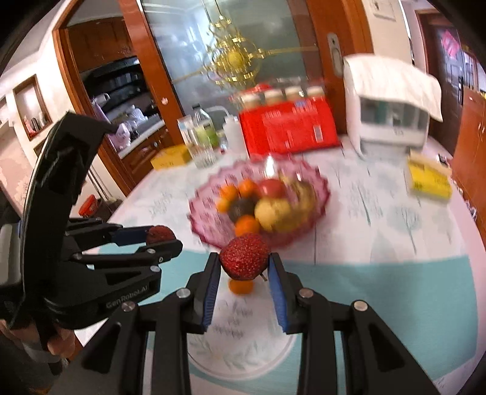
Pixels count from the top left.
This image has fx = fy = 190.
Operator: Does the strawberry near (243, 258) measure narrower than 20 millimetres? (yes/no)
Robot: No
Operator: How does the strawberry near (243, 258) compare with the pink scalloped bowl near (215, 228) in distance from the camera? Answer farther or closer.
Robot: Closer
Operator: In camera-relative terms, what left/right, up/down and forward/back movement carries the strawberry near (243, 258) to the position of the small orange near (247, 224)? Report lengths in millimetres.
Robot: 6 millimetres right, 4 millimetres up, 204 millimetres forward
